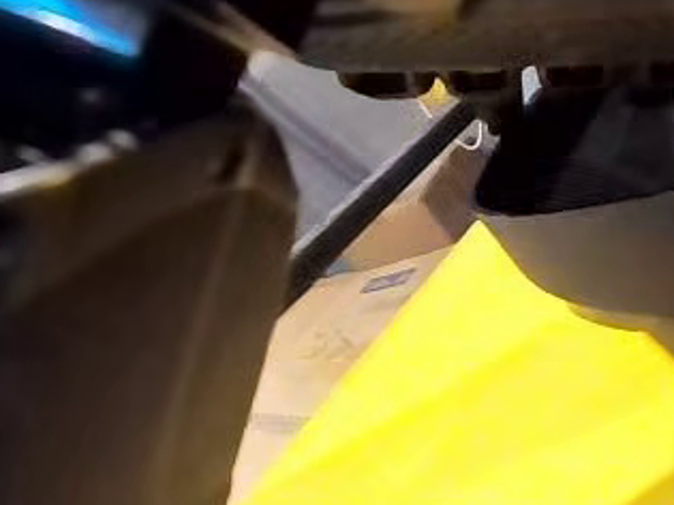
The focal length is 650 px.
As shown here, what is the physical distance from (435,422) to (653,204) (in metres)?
0.111

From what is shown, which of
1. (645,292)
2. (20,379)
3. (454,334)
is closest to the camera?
(20,379)

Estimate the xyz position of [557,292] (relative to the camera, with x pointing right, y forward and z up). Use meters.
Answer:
(0.055, 0.155, -0.011)

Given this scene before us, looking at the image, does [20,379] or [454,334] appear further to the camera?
[454,334]

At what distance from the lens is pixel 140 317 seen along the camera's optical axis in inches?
2.24

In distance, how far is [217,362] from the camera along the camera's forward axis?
68mm

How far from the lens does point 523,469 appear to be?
0.503ft

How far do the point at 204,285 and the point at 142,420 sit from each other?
0.040ft

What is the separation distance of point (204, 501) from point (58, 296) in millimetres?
33

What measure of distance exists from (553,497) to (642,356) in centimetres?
4.1

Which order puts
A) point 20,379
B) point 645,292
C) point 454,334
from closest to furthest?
point 20,379
point 645,292
point 454,334

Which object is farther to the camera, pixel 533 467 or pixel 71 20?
pixel 533 467

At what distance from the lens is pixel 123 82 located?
0.057 m

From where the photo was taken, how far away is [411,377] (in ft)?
0.792

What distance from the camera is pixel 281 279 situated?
7.3 centimetres

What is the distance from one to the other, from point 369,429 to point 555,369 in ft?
0.268

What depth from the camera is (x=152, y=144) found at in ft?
0.175

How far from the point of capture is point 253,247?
66 mm

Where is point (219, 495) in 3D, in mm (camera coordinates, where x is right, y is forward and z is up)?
(-12, 76, -26)

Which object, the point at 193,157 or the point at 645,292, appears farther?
the point at 645,292

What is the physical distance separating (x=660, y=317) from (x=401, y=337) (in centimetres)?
15.1

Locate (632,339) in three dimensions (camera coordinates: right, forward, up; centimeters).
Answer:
(7.7, 15.9, -2.4)

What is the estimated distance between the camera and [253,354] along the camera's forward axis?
0.237ft
